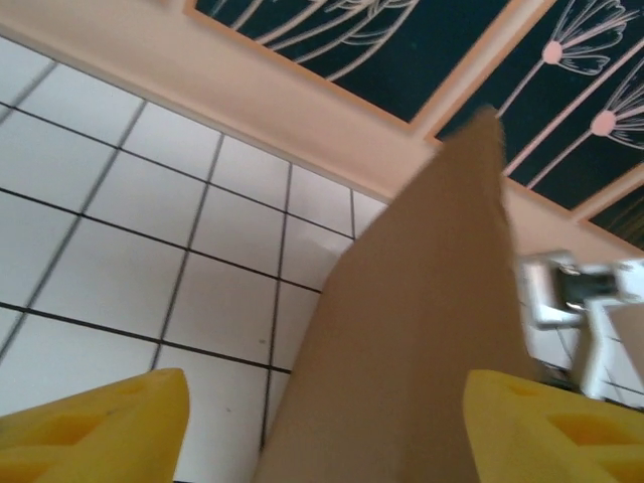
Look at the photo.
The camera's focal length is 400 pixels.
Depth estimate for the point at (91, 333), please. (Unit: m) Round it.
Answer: The camera is 0.31 meters from the point at (91, 333).
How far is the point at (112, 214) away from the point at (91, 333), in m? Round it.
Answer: 0.12 meters or so.
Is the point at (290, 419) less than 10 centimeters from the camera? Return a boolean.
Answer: False
